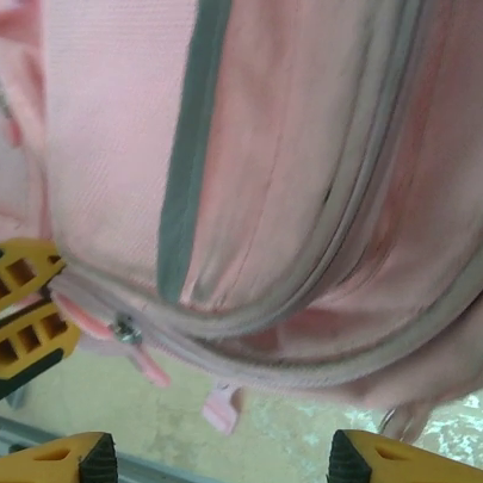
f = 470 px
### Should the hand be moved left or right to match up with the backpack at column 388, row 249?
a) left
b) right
b)

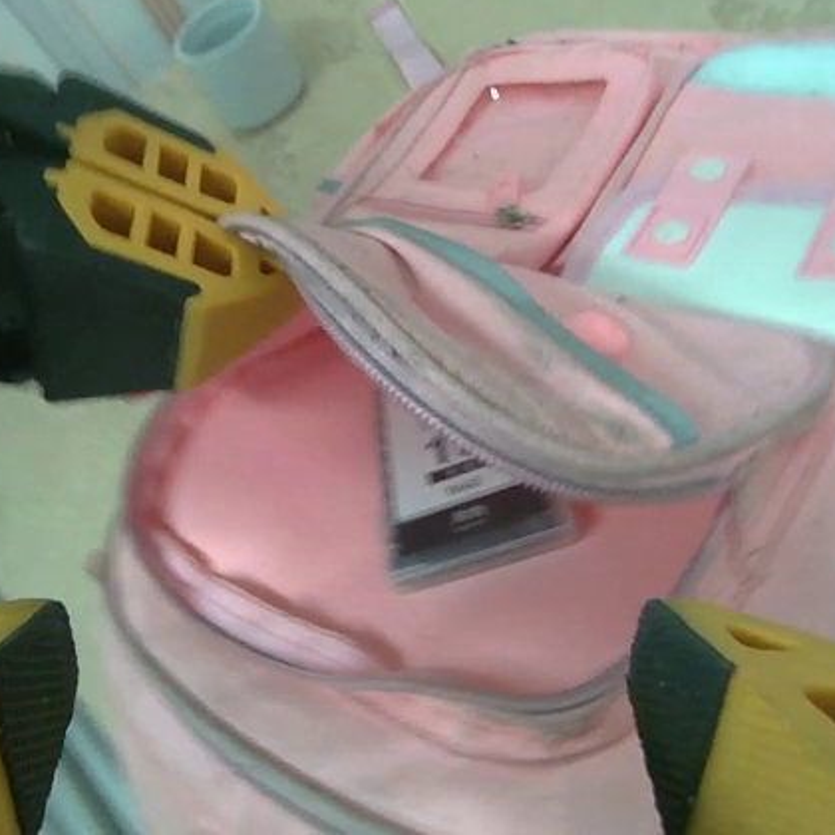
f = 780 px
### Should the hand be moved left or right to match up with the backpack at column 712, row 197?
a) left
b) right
b)

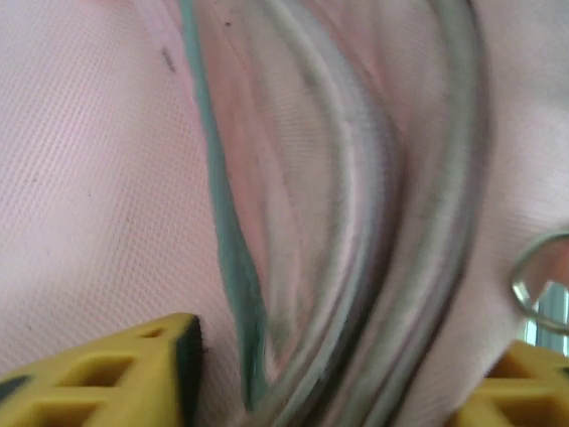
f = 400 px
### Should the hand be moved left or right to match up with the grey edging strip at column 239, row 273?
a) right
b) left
b)

